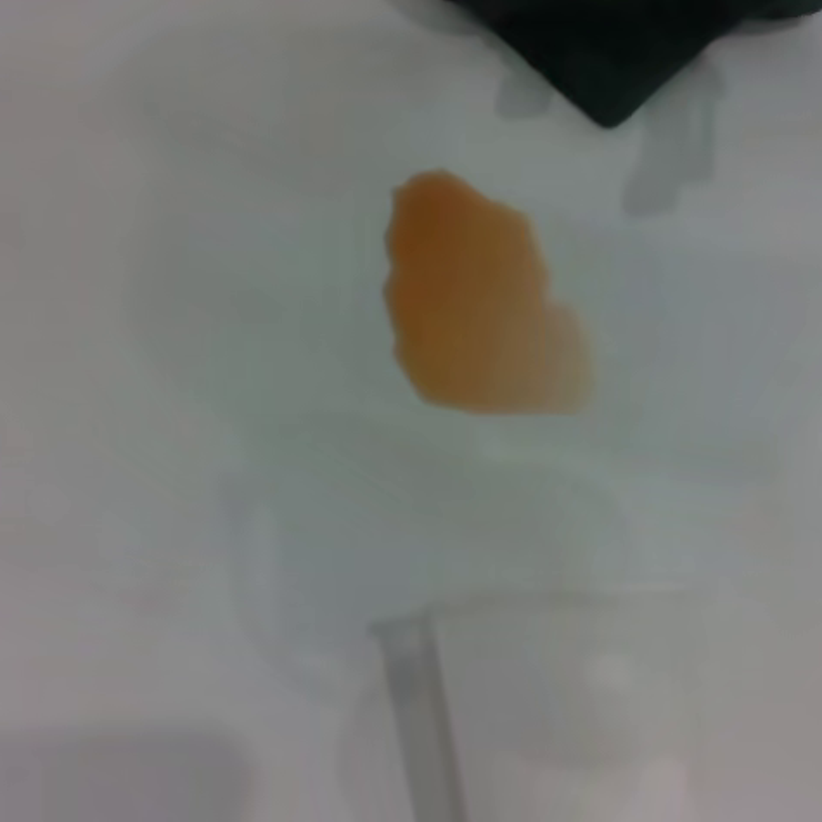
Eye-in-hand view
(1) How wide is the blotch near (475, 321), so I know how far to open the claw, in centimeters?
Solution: Just about 5 cm.
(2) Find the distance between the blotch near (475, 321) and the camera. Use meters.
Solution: 0.34 m or so.
